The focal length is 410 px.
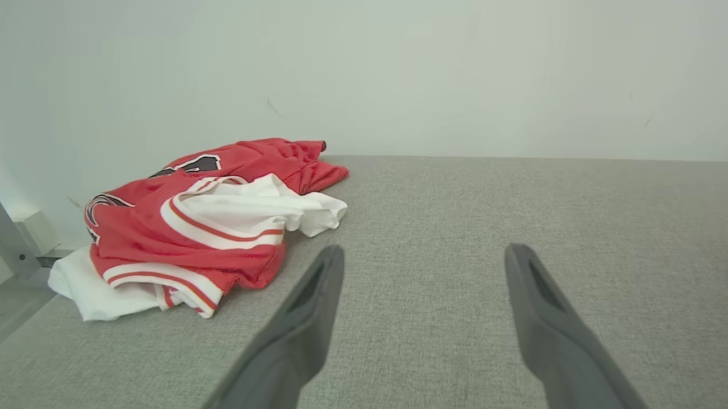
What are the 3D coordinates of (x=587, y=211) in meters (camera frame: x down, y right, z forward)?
(0.005, 0.191, 0.321)

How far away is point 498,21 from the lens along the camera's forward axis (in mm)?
560

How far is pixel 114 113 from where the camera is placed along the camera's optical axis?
75.5cm

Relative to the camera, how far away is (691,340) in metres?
0.198

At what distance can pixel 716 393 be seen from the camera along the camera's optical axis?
171 millimetres

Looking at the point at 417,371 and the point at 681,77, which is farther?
the point at 681,77

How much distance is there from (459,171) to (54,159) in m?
0.785

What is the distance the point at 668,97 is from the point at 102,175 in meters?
0.978

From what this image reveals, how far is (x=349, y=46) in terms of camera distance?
0.622 metres

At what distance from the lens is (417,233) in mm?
322

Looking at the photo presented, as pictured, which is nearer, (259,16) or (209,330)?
(209,330)

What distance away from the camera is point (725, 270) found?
0.781 feet

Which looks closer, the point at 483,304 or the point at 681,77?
the point at 483,304

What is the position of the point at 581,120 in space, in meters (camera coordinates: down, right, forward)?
(-0.130, 0.331, 0.585)

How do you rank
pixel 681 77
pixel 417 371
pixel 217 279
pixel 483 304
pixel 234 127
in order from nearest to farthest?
1. pixel 417 371
2. pixel 483 304
3. pixel 217 279
4. pixel 681 77
5. pixel 234 127

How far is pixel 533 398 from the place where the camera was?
0.189 m

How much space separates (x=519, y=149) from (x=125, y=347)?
0.567m

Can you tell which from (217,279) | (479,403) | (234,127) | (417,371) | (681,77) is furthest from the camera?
(234,127)

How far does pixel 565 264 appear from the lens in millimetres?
263

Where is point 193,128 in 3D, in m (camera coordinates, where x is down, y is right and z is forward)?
(-0.126, -0.283, 0.734)

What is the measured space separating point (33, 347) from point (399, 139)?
1.684 ft

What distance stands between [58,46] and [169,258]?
0.636m

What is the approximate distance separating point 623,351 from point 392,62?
0.518 m
